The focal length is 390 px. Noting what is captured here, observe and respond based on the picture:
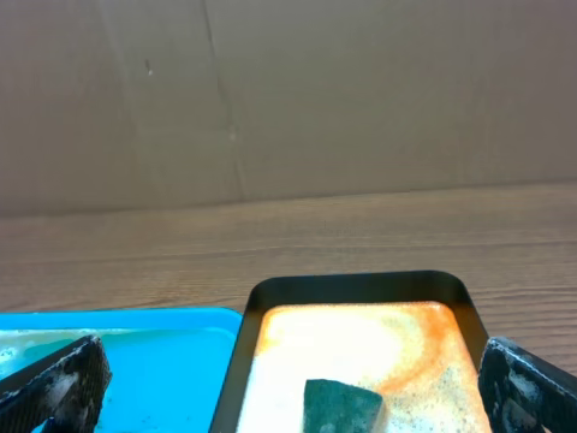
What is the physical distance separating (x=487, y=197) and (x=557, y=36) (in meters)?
0.220

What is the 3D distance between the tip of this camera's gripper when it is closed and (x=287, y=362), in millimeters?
236

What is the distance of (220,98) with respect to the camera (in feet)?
1.873

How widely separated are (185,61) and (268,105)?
131mm

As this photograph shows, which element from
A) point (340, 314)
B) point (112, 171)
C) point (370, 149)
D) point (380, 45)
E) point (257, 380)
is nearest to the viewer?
point (257, 380)

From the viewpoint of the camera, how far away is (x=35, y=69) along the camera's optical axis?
1.904 ft

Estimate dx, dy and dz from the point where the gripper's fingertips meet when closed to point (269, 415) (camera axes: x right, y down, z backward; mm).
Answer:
(-13, 106, -180)

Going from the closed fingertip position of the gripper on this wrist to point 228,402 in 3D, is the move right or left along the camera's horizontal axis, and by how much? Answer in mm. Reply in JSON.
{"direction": "left", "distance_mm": 43}

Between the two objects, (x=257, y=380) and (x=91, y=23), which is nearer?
(x=257, y=380)

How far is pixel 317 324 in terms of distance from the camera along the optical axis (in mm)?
351

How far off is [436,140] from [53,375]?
57.3 cm

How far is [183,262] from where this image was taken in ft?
1.643

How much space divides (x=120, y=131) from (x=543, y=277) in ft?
1.966

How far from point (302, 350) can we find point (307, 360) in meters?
0.011

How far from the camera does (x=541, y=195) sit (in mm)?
542

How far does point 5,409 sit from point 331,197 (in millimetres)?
578

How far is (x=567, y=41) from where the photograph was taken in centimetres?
48.8

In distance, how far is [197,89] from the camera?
0.569 m

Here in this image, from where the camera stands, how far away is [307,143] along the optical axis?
1.933 ft

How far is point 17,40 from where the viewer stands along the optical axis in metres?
0.563

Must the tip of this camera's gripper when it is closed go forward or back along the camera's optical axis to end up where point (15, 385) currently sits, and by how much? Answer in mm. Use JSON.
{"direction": "back", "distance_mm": 28}

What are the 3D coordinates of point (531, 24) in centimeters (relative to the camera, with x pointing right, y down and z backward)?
(30.7, -24.2, -48.4)

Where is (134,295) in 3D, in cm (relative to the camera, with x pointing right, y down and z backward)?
(-17.8, 9.1, -45.0)

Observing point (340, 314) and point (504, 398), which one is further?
point (340, 314)

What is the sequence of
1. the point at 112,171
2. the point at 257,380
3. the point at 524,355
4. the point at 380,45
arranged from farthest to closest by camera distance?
1. the point at 112,171
2. the point at 380,45
3. the point at 257,380
4. the point at 524,355

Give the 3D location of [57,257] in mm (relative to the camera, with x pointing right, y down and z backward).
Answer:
(-330, 59, -556)

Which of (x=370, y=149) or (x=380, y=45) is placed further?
(x=370, y=149)
